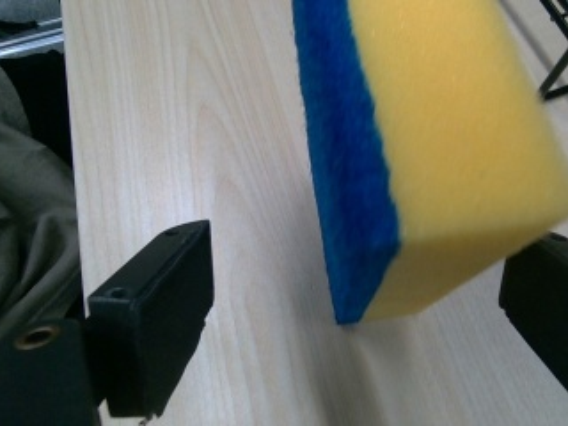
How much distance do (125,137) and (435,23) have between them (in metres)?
0.171

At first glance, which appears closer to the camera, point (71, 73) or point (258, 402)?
point (258, 402)

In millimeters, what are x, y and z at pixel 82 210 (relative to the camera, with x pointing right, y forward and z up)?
(-93, 187, 1)

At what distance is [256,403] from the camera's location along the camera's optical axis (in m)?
0.148

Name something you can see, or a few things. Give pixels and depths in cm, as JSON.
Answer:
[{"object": "sponge", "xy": [441, 149], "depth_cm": 5.4}]

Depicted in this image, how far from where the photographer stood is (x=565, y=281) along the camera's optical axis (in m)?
0.070

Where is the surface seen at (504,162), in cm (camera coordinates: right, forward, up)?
(3.2, 5.3, 0.7)

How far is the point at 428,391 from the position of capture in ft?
0.457

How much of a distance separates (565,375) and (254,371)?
0.109 metres

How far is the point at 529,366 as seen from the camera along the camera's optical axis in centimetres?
13.6

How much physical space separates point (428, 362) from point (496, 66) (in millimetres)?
119

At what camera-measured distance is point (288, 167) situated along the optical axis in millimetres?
181

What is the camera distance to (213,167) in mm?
186

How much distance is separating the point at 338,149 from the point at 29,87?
35.8cm

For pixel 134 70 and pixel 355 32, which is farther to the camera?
pixel 134 70

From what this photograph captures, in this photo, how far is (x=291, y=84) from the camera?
19.8 cm

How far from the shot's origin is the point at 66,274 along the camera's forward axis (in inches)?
11.16
